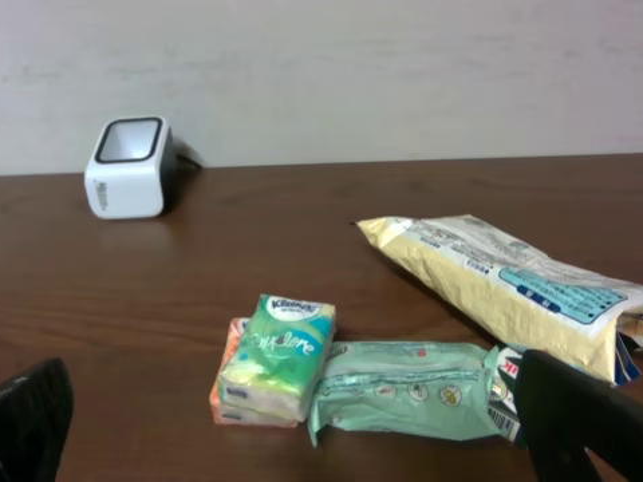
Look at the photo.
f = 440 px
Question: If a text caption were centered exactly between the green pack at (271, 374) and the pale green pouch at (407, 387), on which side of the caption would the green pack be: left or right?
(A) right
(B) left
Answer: (B) left

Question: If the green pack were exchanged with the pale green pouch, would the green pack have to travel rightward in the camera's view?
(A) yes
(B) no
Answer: (A) yes

